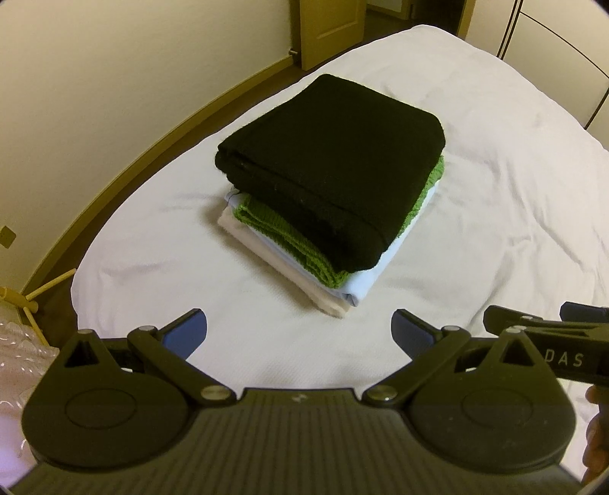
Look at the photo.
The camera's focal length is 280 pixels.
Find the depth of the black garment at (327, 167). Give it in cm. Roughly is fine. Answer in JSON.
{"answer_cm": 30}
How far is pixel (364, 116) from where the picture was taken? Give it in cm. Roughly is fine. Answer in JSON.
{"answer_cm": 34}
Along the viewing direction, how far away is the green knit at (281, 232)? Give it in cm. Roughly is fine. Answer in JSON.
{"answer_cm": 32}
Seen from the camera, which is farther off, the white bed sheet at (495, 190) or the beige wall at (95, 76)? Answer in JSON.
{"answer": "beige wall"}
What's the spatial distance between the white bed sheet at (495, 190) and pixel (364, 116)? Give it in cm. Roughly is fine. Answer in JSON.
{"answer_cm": 31}
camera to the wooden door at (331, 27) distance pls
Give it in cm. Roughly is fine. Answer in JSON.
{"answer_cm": 149}
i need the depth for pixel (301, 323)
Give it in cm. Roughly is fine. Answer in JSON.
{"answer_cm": 36}
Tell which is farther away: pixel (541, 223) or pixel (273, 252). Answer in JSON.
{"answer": "pixel (541, 223)"}
